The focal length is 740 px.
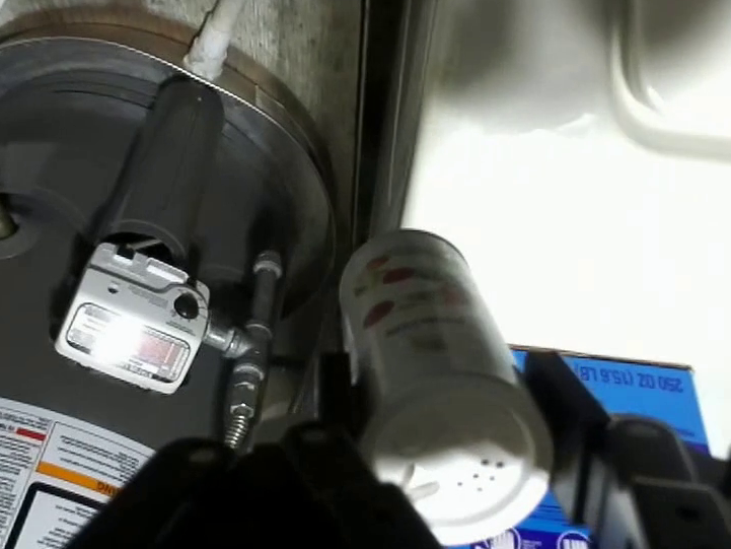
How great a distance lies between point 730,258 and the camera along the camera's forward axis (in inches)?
14.90

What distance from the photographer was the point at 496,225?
1.206 feet

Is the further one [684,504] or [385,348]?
[385,348]

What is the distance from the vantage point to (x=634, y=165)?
34.1cm

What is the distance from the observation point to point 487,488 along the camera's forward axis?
0.151m

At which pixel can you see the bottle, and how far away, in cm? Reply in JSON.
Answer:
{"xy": [414, 330], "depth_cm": 16.3}

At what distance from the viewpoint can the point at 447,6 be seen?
310mm

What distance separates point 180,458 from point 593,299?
0.325 metres

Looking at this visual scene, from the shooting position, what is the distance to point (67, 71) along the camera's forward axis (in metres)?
0.827

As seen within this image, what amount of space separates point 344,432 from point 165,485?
0.107 feet

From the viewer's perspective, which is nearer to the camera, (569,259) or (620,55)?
(620,55)

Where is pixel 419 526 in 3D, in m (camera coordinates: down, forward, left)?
(0.032, 0.094, -0.007)

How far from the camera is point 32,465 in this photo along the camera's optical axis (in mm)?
551

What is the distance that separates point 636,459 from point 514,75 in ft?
0.764

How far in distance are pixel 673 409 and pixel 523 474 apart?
297 mm

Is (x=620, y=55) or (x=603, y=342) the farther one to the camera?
(x=603, y=342)

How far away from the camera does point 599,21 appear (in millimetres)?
312

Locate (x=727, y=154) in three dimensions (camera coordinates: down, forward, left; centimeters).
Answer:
(-5.1, 33.7, -15.5)
